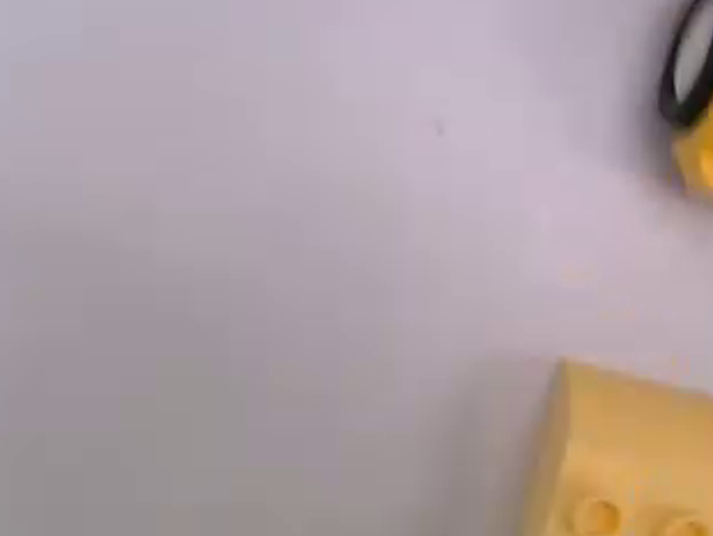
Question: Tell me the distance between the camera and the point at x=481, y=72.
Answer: About 17.8 centimeters.

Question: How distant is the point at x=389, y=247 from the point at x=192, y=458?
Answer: About 5.8 centimeters.

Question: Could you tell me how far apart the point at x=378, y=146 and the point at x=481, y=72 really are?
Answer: About 2.4 centimeters.

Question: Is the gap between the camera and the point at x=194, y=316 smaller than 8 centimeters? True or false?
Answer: False.

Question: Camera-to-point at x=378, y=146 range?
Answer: About 17.8 centimeters.

